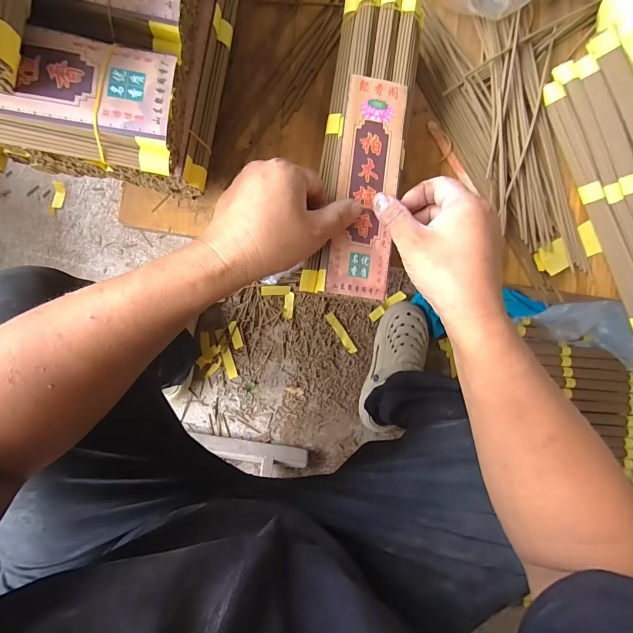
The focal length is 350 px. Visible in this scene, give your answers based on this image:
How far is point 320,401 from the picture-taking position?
2.671 feet

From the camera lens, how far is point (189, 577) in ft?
0.77

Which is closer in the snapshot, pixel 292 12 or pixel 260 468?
pixel 292 12

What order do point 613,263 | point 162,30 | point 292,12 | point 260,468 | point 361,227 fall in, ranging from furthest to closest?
point 260,468
point 613,263
point 292,12
point 361,227
point 162,30

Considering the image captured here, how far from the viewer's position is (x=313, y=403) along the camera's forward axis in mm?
810

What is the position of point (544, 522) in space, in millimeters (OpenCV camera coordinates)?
(170, 154, 284)

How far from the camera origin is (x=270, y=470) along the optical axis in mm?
750

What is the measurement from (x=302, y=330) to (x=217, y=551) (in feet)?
1.83

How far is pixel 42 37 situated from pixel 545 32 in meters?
0.53

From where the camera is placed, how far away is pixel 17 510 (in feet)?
0.98

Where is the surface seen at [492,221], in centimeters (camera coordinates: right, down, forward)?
(14.0, -7.7, 28.4)

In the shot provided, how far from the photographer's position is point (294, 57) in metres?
0.37

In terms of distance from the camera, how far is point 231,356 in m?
0.78

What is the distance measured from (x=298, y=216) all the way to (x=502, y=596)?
0.41 m

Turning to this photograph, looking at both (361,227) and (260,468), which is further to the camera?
(260,468)

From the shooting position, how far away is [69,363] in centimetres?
22.2

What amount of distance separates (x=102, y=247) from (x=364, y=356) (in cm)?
62.7

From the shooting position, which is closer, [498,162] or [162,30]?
[162,30]

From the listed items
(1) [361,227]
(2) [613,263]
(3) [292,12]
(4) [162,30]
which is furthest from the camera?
(2) [613,263]

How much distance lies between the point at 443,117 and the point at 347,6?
15.6 cm

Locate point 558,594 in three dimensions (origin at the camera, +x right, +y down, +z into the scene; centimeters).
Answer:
(16.7, 19.2, 26.6)

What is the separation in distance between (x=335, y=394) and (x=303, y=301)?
0.22m

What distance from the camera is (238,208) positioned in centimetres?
25.3
